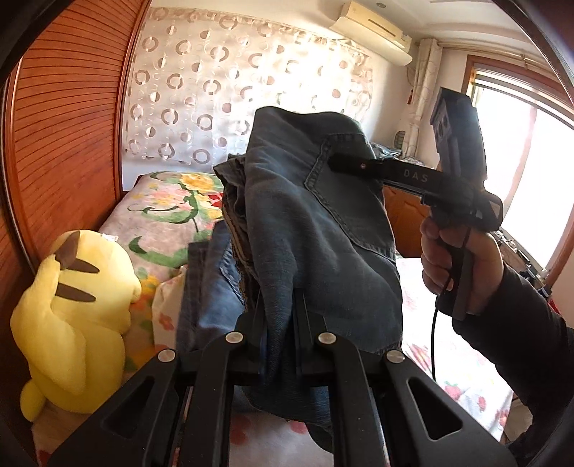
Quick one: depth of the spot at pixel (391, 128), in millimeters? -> I'd estimate 1967 mm.
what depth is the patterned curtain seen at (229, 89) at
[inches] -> 57.2 in.
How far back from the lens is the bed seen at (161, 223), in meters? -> 0.696 m, roughly.
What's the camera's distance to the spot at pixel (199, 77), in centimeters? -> Estimated at 131.3 cm.
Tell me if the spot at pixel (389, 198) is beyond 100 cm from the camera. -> yes
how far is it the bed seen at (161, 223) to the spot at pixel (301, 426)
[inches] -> Just about 28.8 in.
